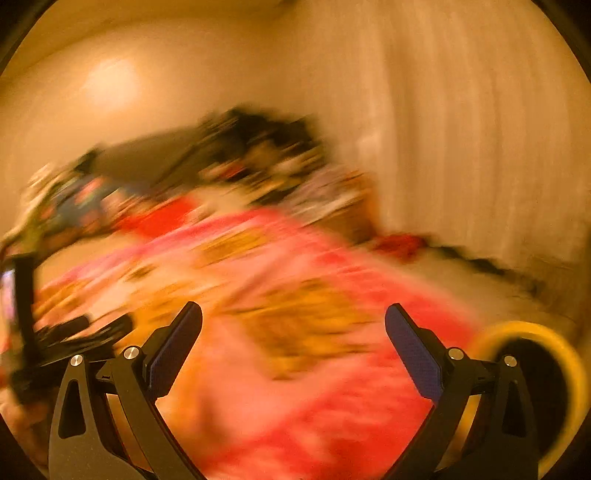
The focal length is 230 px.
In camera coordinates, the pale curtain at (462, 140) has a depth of 94.2cm.
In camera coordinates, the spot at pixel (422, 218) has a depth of 135.2cm.
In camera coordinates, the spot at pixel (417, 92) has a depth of 103.0cm.
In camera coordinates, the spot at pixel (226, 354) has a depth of 27.5cm.
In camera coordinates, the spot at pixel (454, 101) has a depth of 87.3cm.
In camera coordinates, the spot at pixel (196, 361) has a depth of 26.2cm.
